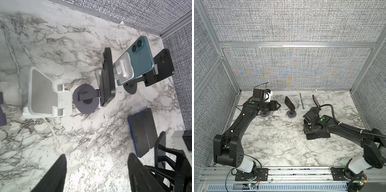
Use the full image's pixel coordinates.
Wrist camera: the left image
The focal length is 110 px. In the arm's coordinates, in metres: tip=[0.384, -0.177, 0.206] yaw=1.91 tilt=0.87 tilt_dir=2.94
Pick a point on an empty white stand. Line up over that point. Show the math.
Empty white stand: pixel (45, 93)
Where the gripper would land: (52, 139)
Error right in the image ≈ -0.035 m
Error up in the image ≈ 0.079 m
Image right, in the arm's axes = (cos(yaw), sin(yaw)) = (cos(1.91), sin(1.91)) = (-0.333, 0.943)
Image up, in the arm's axes = (-sin(yaw), cos(yaw)) = (-0.943, -0.333)
Move = error right × image right + error up × image up = -0.035 × (-0.333, 0.943) + 0.079 × (-0.943, -0.333) = (-0.063, -0.059) m
New position = tip + move = (0.384, -0.177) + (-0.063, -0.059) = (0.321, -0.236) m
Length of the move = √((-0.063)² + (-0.059)²) = 0.086 m
Lined up before the move (within 0.02 m)? 0.086 ≥ 0.02, so no
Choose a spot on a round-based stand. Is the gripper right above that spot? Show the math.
Round-based stand: pixel (87, 98)
Where the gripper would land: (52, 139)
Error right in the image ≈ 0.072 m
Error up in the image ≈ 0.095 m
Image right, in the arm's axes = (cos(yaw), sin(yaw)) = (cos(1.91), sin(1.91)) = (-0.333, 0.943)
Image up, in the arm's axes = (-sin(yaw), cos(yaw)) = (-0.943, -0.333)
Move = error right × image right + error up × image up = 0.072 × (-0.333, 0.943) + 0.095 × (-0.943, -0.333) = (-0.114, 0.036) m
New position = tip + move = (0.384, -0.177) + (-0.114, 0.036) = (0.270, -0.141) m
Length of the move = √((-0.114)² + 0.036²) = 0.120 m
Lined up (within 0.02 m)? 0.120 ≥ 0.02, so no
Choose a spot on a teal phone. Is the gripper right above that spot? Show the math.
Teal phone: pixel (140, 54)
Where the gripper would land: (52, 139)
Error right in the image ≈ 0.140 m
Error up in the image ≈ 0.171 m
Image right, in the arm's axes = (cos(yaw), sin(yaw)) = (cos(1.91), sin(1.91)) = (-0.333, 0.943)
Image up, in the arm's axes = (-sin(yaw), cos(yaw)) = (-0.943, -0.333)
Move = error right × image right + error up × image up = 0.140 × (-0.333, 0.943) + 0.171 × (-0.943, -0.333) = (-0.208, 0.075) m
New position = tip + move = (0.384, -0.177) + (-0.208, 0.075) = (0.176, -0.102) m
Length of the move = √((-0.208)² + 0.075²) = 0.221 m
Lined up (within 0.02 m)? 0.221 ≥ 0.02, so no
